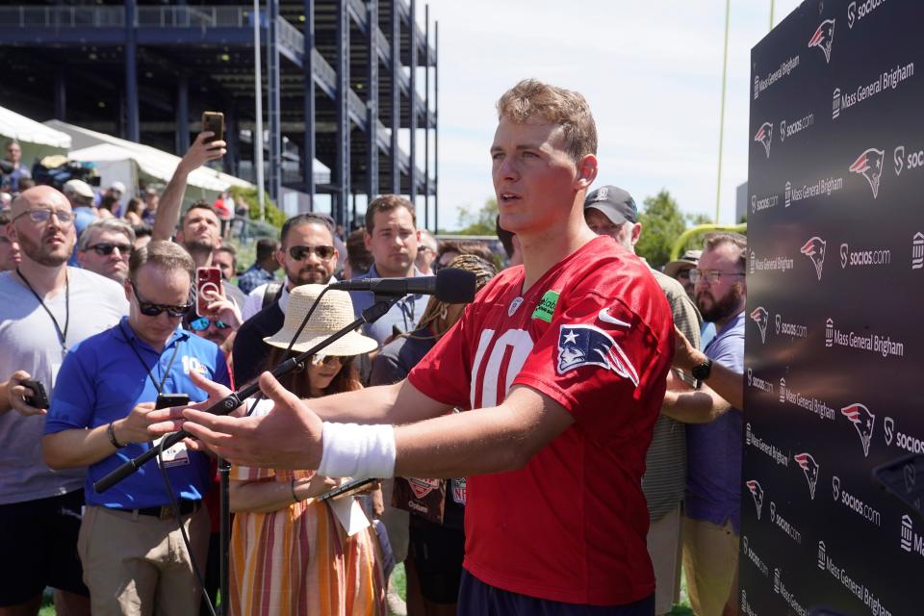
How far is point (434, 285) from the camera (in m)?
2.459
